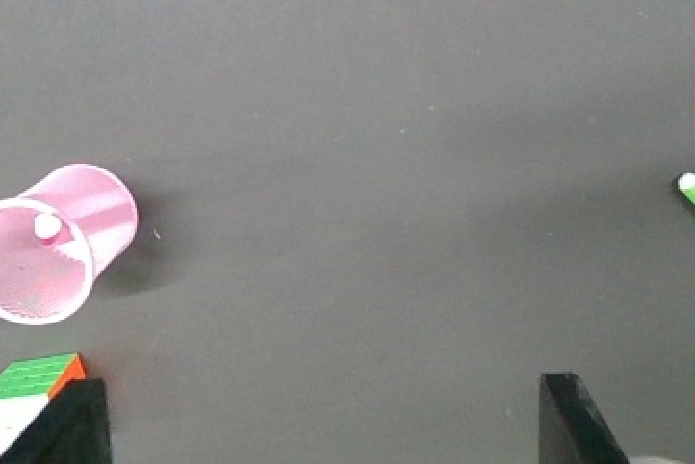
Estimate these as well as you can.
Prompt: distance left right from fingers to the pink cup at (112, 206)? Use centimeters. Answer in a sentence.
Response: The arm's lateral step to align the jaws with the pink cup at (112, 206) is 18.4 cm left.

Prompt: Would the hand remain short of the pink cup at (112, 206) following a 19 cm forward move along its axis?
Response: Yes

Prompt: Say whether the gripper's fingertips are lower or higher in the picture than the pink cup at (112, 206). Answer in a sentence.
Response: In the picture, the gripper's fingertips appear lower than the pink cup at (112, 206).

